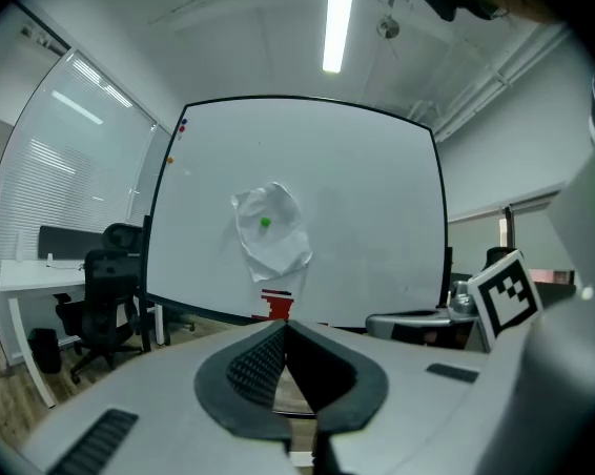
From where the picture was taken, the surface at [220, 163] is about 51.4 cm away.
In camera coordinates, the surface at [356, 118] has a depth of 55.5 cm.
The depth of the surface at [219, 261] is 48.0 cm.
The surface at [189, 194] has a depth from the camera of 49.8 cm.
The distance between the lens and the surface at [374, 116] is 56.1 cm.
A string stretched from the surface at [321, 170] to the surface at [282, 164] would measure 13.5 cm.
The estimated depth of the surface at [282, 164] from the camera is 52.1 cm.
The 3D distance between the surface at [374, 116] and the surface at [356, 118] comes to 9.3 cm.
